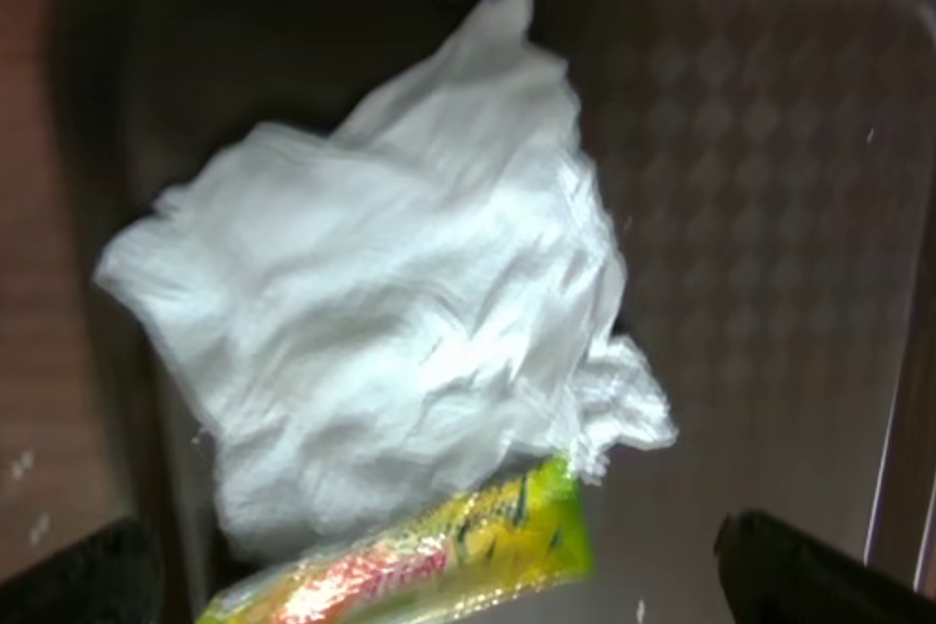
Operator: Taking the snack wrapper as the fixed target, in which direction, right or left, must the black tray at pixel [797, 120] travel within the frame?
Robot: left
Operator: Is a 50 mm forward movement of the gripper going to overshoot the white tissue with the fingertips?
Robot: No
Operator: To put the white tissue where the black tray at pixel [797, 120] is, should it go right or left in the photo?
Robot: right
Operator: When the black tray at pixel [797, 120] is moved to the white tissue, is the motion up or down in the image?
Robot: down
